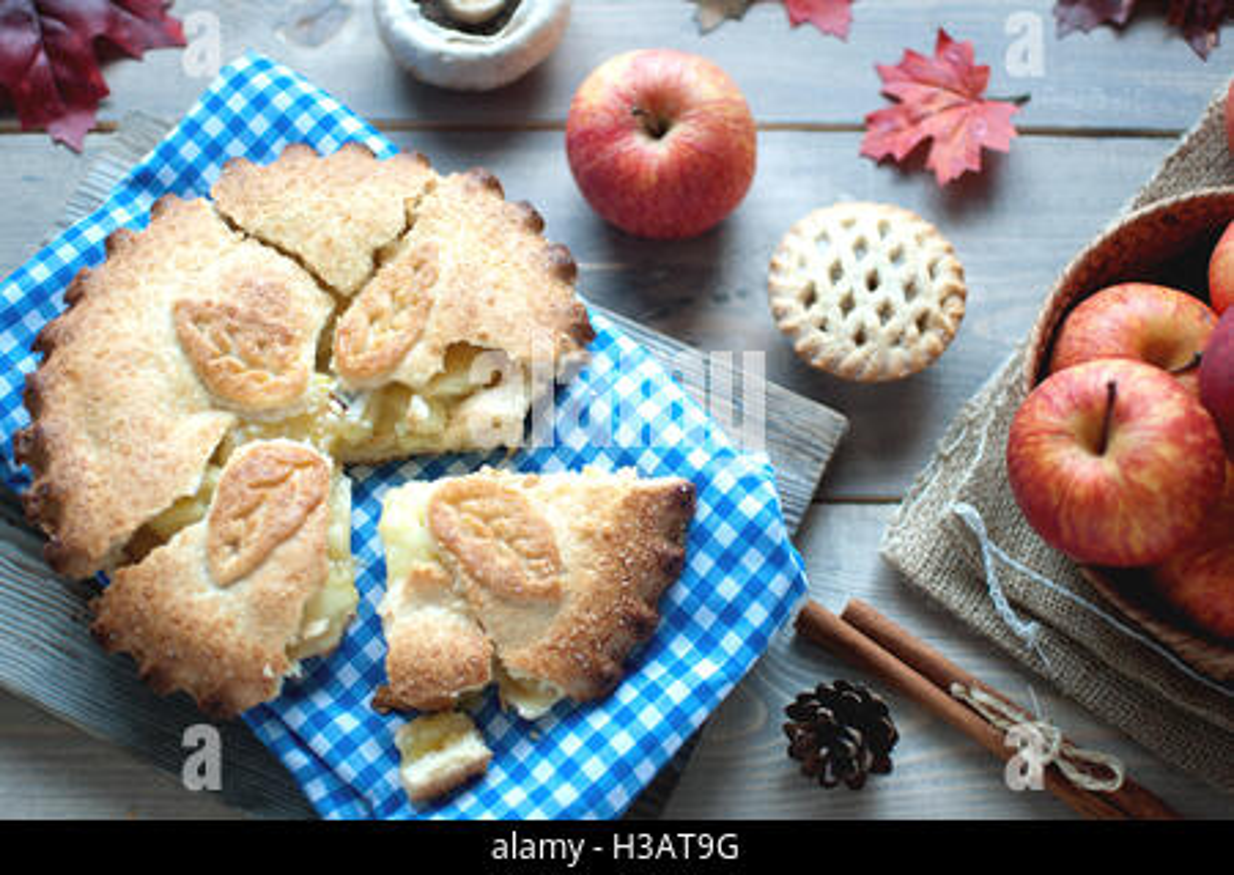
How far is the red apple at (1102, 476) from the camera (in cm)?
71.1
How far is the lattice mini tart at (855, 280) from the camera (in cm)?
79.7
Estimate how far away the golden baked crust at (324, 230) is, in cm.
78.5
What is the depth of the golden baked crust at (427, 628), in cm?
74.9
